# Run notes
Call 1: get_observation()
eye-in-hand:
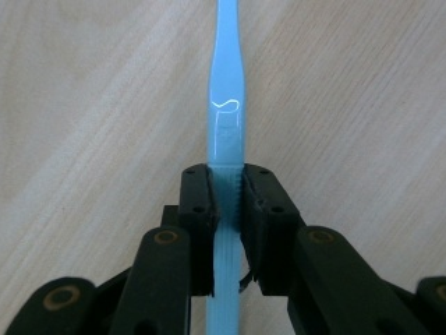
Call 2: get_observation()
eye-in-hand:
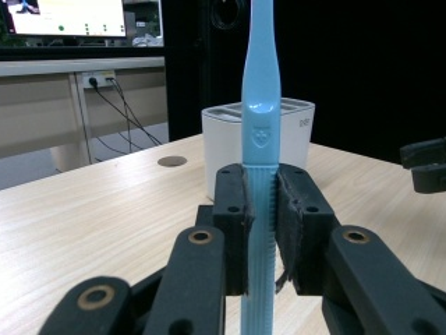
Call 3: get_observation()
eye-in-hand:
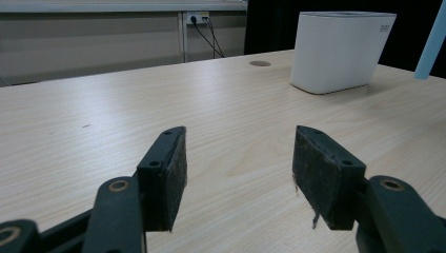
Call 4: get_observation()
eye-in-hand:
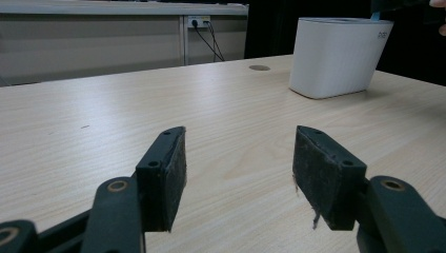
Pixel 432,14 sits 29.5 cm from the camera.
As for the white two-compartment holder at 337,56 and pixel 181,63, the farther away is pixel 181,63.
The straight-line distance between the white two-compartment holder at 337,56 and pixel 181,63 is 144.5 cm.
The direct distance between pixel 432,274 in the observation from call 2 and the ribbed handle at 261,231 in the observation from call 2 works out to 25.5 cm.
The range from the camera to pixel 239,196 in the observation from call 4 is 17.5 cm.
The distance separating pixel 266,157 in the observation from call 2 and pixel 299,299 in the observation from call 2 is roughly 19.0 cm.
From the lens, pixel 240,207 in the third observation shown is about 16.3 cm away.
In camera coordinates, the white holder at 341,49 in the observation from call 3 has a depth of 32.2 cm.
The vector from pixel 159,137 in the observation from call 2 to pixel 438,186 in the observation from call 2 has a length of 176.0 cm.
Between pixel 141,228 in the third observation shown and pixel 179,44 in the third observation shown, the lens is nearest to pixel 141,228 in the third observation shown.
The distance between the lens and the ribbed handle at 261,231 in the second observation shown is 9.9 cm.
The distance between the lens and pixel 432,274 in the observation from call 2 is 26.5 cm.
